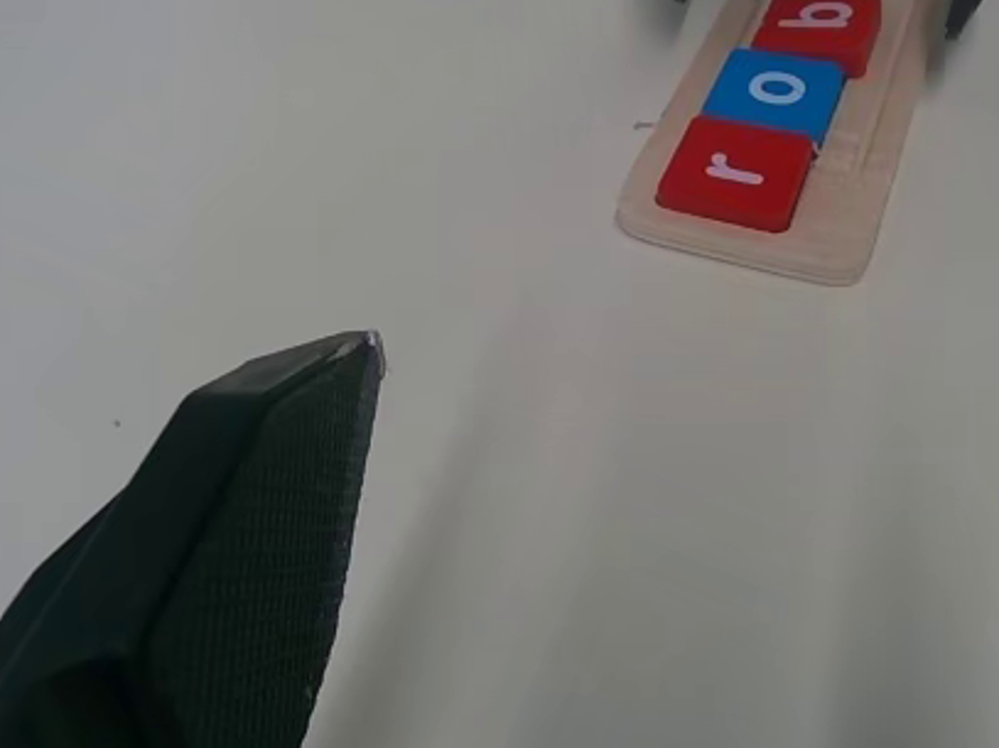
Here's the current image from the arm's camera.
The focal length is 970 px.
Operator: Ignore everything else; how wide is the red block @ (732,170)? [centimeters] No need to be exact.
Robot: 3 centimetres
Operator: What's the distance to the red block @ (732,170) from the camera position? [centimeters] No need to be exact.
Robot: 22 centimetres
Operator: Could you estimate how far the blue tile @ (764,89) is from the camera? [centimeters] No need to be exact.
Robot: 24 centimetres
